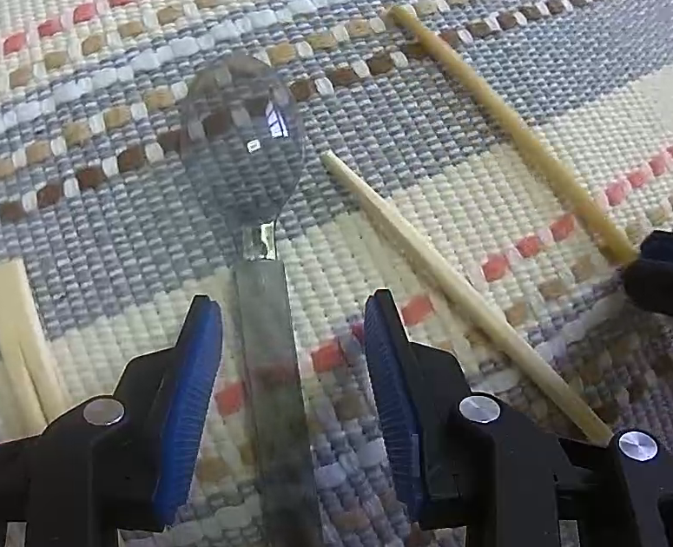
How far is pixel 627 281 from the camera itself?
14.4cm

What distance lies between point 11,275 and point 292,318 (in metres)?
0.075

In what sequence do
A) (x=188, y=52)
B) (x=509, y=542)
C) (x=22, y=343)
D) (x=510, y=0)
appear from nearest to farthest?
(x=509, y=542)
(x=22, y=343)
(x=188, y=52)
(x=510, y=0)

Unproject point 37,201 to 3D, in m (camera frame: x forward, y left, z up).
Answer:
(0.130, 0.082, 0.017)

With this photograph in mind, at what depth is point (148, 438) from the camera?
0.076 metres

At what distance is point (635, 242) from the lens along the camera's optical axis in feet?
0.508

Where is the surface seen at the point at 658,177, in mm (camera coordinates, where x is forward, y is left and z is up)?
(162, -114, 29)

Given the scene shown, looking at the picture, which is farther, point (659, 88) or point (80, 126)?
point (659, 88)

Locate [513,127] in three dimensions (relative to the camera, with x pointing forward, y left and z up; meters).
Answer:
(0.154, -0.055, 0.043)

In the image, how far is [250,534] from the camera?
0.124 m

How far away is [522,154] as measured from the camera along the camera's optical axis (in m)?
0.155

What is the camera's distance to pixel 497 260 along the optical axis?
0.147 metres

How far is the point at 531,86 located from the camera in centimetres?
16.1

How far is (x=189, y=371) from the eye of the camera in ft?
0.308

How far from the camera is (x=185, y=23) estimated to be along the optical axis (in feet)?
0.480

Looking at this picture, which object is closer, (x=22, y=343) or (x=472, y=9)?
(x=22, y=343)

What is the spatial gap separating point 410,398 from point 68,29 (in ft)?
0.480

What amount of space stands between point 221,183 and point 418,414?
85 millimetres

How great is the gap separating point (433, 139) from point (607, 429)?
102 millimetres

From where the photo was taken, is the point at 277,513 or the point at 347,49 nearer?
the point at 277,513

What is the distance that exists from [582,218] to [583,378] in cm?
4.9

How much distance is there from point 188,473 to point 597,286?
0.415ft

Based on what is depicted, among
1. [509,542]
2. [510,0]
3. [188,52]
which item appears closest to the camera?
[509,542]
